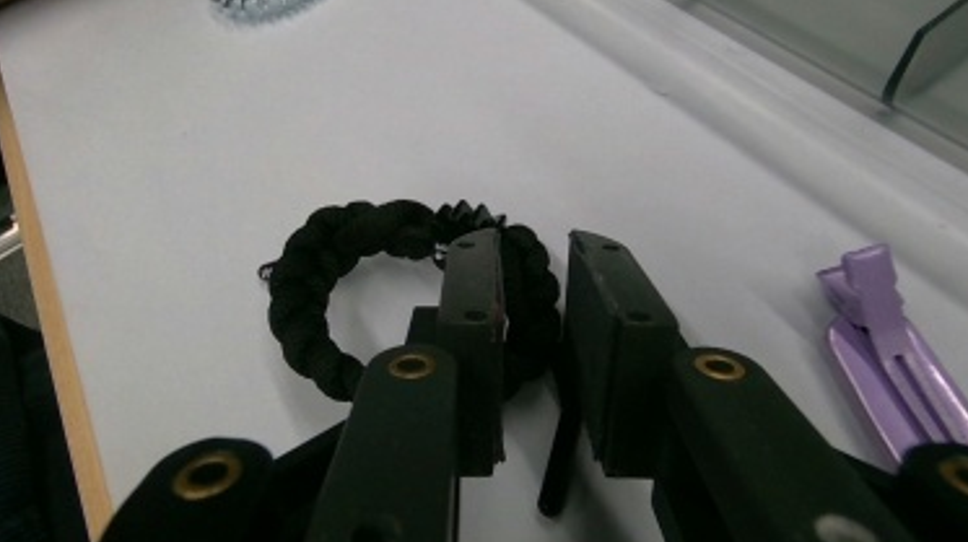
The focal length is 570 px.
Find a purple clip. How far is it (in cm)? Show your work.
Location: (922, 413)
Edge pixels: (853, 391), (931, 348)
Apparent size = √((931 − 853)² + (391 − 348)²) = 89 px
Actual size ≈ 1.4 cm
Depth = focal length × actual size ÷ apparent size = 570 × 1.4 ÷ 89 = 9.0 cm
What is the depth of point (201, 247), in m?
0.14
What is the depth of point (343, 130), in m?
0.15
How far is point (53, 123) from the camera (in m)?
0.18
